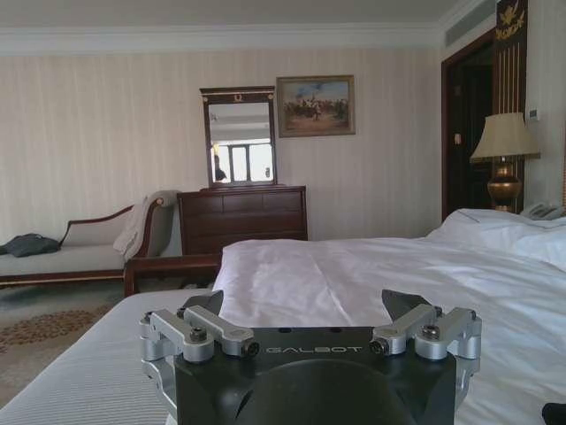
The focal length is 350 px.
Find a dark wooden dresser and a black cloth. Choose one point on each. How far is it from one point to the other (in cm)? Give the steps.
Dark wooden dresser: at (218, 217), depth ~ 317.3 cm
Black cloth: at (32, 243), depth ~ 302.8 cm
Gap across the image ~ 162.9 cm
Depth gap = 317.3 - 302.8 = 14.5 cm
Total distance = sqrt(gap across the image**2 + depth gap**2) = sqrt(162.9**2 + 14.5**2) = 163.5 cm
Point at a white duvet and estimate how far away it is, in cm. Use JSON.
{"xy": [276, 282], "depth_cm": 105.3}
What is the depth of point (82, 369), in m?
0.932
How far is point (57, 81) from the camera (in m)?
3.370
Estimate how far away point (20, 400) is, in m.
0.806
